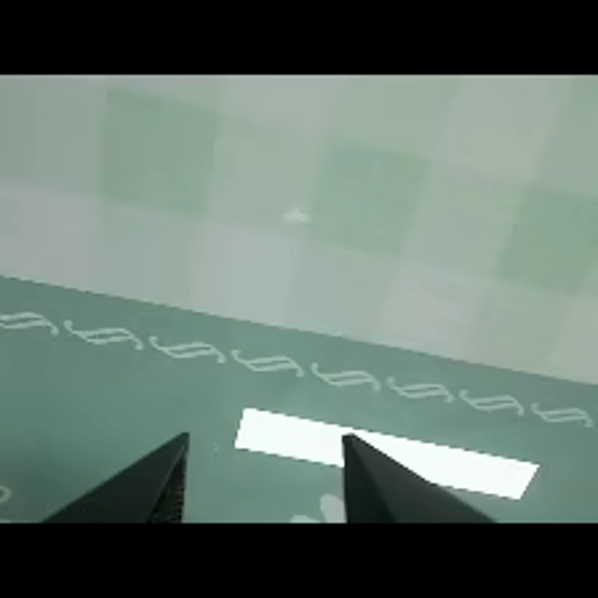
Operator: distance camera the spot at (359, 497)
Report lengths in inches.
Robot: 6.9 inches
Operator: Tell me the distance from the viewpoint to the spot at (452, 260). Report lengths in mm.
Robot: 270 millimetres
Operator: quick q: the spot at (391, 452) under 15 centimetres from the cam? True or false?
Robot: false
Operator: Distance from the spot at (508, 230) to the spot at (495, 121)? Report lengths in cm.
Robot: 4.8 centimetres
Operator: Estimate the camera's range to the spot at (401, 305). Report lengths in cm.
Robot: 28.0 centimetres
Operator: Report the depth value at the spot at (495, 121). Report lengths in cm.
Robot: 24.2 centimetres
